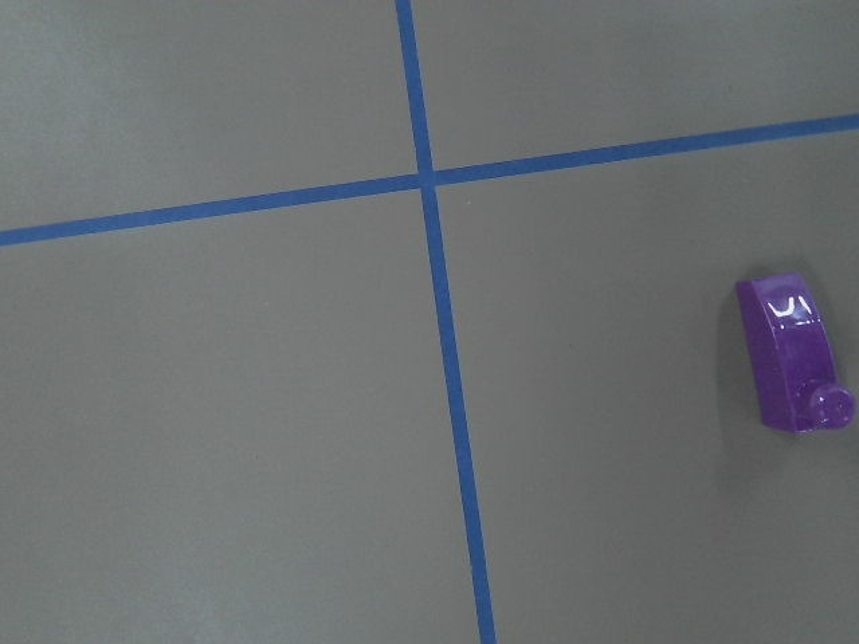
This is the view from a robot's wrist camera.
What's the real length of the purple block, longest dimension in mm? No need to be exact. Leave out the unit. 95
